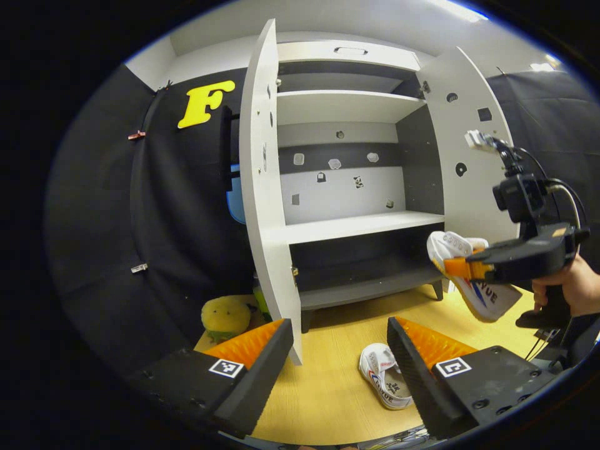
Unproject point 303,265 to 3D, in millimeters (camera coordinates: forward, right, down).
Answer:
(755, 10, 178)

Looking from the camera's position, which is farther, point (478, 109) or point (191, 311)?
point (191, 311)

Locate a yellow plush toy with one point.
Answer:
[225,315]

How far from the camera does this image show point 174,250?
0.82 meters

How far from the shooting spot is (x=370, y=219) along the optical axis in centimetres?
59.9

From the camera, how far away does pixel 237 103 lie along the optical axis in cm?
76.6

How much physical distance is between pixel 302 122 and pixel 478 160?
2.047ft

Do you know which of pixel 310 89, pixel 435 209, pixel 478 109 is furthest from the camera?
pixel 310 89

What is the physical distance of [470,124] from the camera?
0.28 meters

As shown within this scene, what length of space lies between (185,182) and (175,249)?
0.35 meters

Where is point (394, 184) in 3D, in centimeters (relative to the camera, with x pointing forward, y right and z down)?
(72.8, 37.8, -19.0)

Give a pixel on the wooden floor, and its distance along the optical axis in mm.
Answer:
(340,350), 411 mm

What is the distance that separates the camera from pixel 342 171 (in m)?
0.72

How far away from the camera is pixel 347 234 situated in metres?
0.47

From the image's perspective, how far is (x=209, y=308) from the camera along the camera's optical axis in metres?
0.51

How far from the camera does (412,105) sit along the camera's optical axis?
1.585 feet

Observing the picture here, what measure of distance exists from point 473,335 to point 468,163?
1.683 ft

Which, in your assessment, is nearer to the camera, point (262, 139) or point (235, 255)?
point (262, 139)

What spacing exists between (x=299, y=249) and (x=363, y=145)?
0.53 metres
